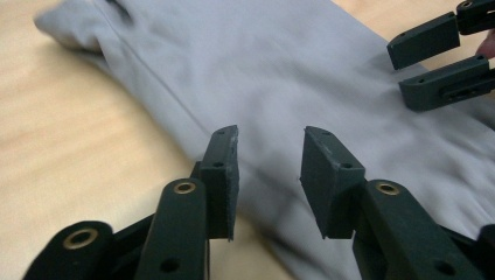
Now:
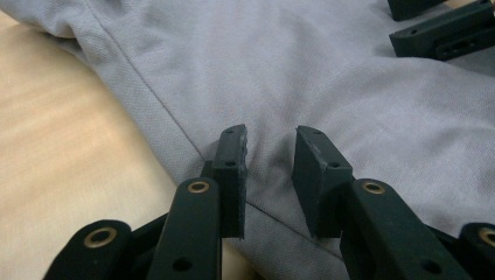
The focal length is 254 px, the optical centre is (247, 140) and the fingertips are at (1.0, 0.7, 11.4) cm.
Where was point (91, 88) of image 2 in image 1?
[110, 93]
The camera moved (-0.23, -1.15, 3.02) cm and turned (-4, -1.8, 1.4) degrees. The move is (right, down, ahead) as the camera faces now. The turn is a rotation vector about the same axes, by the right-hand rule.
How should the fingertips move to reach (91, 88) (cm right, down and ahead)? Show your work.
Match in image 1: (110, 93)
Lens distortion: small
With the camera's turn undone = (110, 93) rotated by (4, 1.8, -1.4) degrees = (117, 79)
Parallax in x = 117 - 91 = 26 px
Pixels from centre = 117 - 247 = -130 px
Depth = (focal length * move right - pixels from centre * move ahead) / parallax = (254 * (-0.23) - (-130) * 3.02) / 26 = (-58.42 - (-392.6)) / 26 = 334.18 / 26 = 12.9 cm
Right of the camera = (x - centre x) * depth / focal length = (91 - 247) * 12.9 / 254 = -7.9 cm
Down from the camera = (y - centre y) * depth / focal length = (88 - 140) * 12.9 / 254 = -2.6 cm
Offset = (right, down, depth) - fingertips = (-7.9, -2.6, 12.9) - (1.0, 0.7, 11.4) = (-8.9, -3.3, 1.5) cm
Would closing now pinch that exact spot? no
